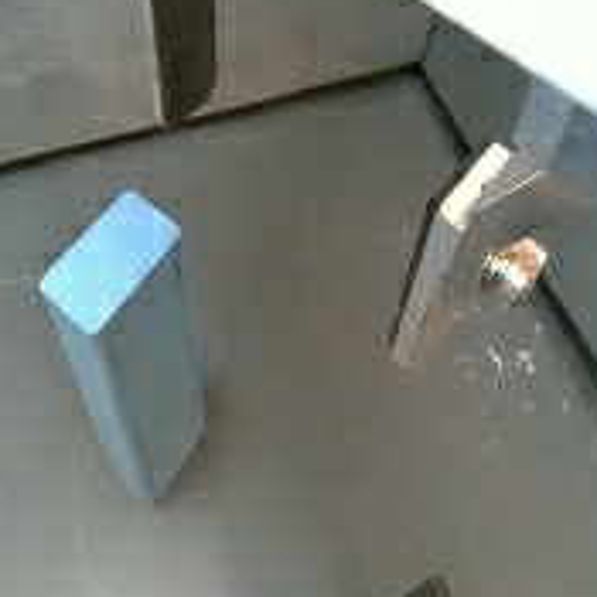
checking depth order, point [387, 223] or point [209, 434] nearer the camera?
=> point [209, 434]
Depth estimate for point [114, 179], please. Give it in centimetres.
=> approx. 32.4 cm
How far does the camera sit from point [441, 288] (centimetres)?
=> approx. 11.5 cm
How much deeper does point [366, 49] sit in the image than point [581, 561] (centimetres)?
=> approx. 13.6 cm
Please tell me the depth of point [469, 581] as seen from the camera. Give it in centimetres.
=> approx. 22.3 cm
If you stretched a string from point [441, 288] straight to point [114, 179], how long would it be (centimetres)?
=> approx. 26.0 cm
